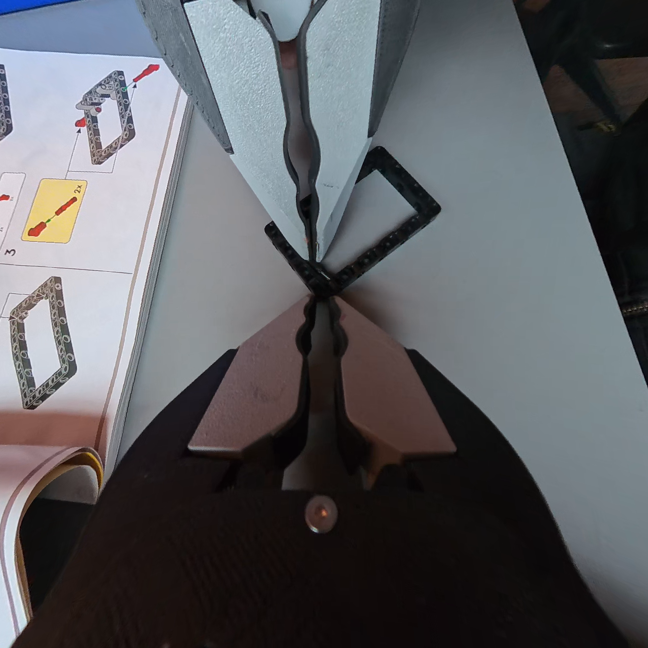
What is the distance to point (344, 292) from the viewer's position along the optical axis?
155mm

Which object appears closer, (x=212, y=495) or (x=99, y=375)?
(x=212, y=495)

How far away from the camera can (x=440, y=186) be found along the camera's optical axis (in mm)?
166

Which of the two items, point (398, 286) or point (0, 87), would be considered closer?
point (398, 286)

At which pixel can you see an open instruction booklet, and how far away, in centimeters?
[87,210], 16.4 centimeters

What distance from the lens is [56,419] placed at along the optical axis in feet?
0.465

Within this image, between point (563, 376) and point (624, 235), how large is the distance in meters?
0.141

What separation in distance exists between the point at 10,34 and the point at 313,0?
25.6 cm

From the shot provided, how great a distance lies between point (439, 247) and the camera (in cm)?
15.9

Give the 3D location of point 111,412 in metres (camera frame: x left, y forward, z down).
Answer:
(0.110, 0.141, 0.046)

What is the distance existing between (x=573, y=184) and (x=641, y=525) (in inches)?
7.22

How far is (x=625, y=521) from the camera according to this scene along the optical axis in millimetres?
130

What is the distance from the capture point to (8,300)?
0.506 ft

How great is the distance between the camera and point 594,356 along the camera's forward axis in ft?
0.475

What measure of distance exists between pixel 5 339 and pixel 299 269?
0.166 meters

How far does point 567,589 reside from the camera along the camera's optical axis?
1.75 inches

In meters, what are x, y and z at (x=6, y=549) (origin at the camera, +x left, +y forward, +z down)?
(0.109, 0.094, 0.078)

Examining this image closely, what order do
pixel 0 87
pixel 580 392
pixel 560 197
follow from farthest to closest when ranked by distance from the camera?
pixel 0 87
pixel 560 197
pixel 580 392
